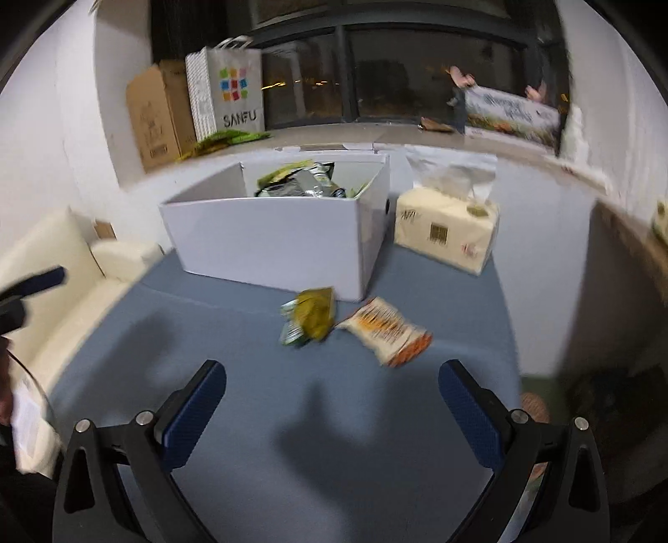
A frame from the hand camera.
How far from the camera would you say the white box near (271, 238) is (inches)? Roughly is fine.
10 inches
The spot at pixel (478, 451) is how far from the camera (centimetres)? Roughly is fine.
6 centimetres
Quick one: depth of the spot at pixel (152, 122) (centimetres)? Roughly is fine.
59 centimetres
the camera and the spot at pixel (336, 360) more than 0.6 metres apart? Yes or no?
no
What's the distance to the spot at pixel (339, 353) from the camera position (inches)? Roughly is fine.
9 inches
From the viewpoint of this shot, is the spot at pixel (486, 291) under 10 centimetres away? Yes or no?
no
